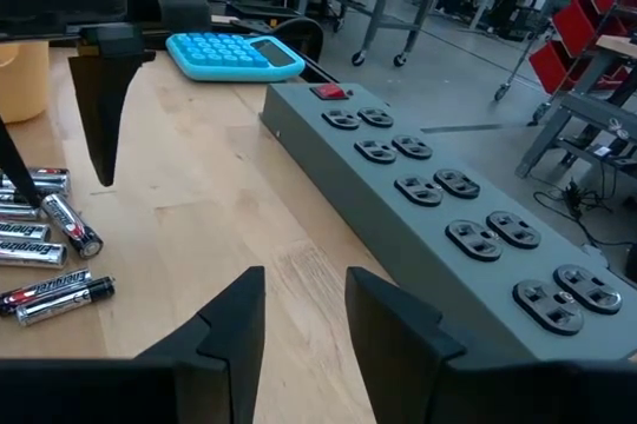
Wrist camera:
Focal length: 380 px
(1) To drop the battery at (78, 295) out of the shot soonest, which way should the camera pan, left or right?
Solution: right
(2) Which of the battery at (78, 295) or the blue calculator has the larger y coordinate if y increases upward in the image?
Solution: the blue calculator
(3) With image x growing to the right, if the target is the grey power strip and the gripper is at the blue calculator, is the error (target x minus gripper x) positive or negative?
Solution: positive
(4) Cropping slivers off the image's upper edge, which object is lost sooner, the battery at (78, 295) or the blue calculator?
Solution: the blue calculator
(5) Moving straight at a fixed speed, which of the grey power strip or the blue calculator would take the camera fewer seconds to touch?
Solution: the grey power strip
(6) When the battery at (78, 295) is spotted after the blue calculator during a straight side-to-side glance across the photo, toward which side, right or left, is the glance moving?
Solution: left
